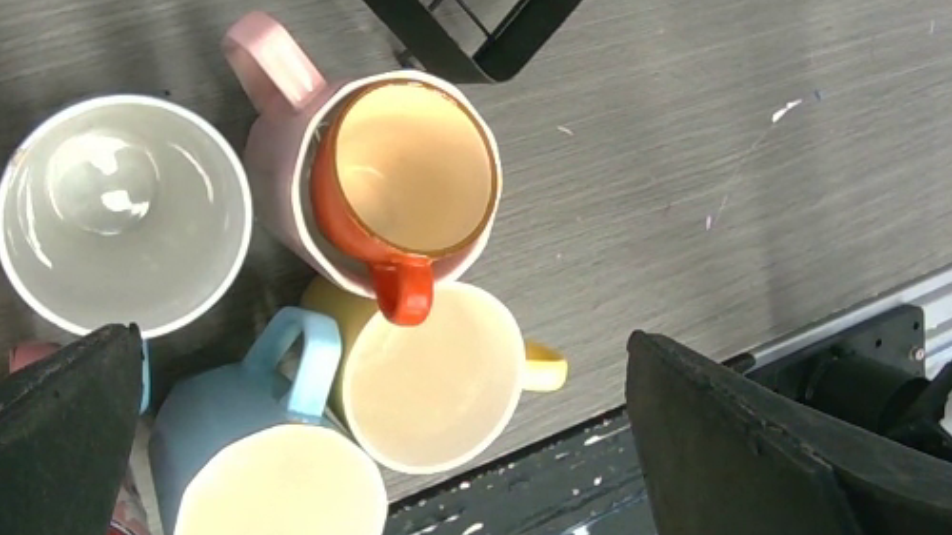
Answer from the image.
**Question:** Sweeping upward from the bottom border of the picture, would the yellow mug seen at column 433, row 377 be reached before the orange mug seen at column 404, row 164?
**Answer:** yes

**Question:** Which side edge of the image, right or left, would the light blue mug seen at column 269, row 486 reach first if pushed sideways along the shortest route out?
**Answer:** left

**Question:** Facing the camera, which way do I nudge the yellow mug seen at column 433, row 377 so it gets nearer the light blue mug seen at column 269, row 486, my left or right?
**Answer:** right

